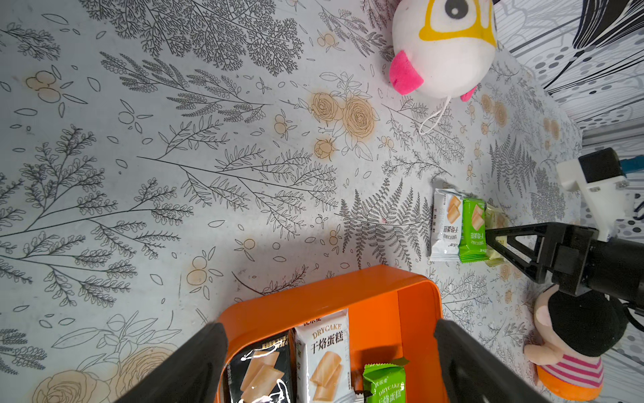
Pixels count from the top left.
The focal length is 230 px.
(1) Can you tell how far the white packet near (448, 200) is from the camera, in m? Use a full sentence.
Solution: The white packet near (448, 200) lies at roughly 0.277 m from the camera.
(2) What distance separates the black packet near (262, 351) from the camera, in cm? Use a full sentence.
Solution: The camera sees the black packet near (262, 351) at a depth of 15.6 cm.
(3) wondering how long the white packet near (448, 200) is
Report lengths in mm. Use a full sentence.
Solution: At full length, the white packet near (448, 200) measures close to 83 mm.
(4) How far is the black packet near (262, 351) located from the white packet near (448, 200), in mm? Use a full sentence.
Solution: The distance separating the black packet near (262, 351) and the white packet near (448, 200) is roughly 247 mm.
